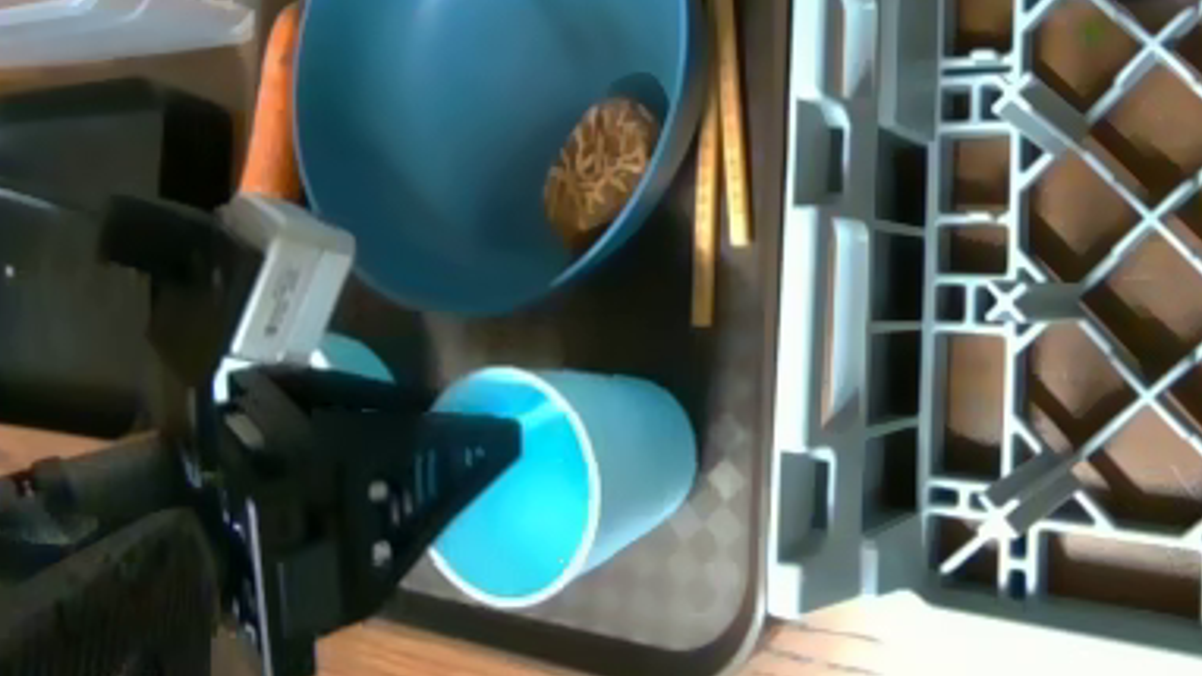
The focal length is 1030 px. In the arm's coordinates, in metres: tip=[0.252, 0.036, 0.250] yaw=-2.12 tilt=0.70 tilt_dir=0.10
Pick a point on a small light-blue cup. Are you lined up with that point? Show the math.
Small light-blue cup: pixel (627, 460)
Spot straight below the gripper: (1125, 412)
Gap right in the picture: about -0.156 m
Gap up in the picture: about -0.019 m
Picture right, in the arm's axes = (cos(yaw), sin(yaw)) = (cos(-2.12), sin(-2.12)) = (-0.522, -0.853)
Picture up, in the arm's axes = (-sin(yaw), cos(yaw)) = (0.853, -0.522)
Move = gap right * picture right + gap up * picture up = -0.156 * (-0.522, -0.853) + (-0.019) * (0.853, -0.522) = (0.065, 0.143) m
Target = tip + move = (0.252, 0.036) + (0.065, 0.143) = (0.317, 0.179) m
Distance to move = sqrt(0.065^2 + 0.143^2) = 0.157 m
Lined up (within 0.02 m)? 0.157 >= 0.02, so no
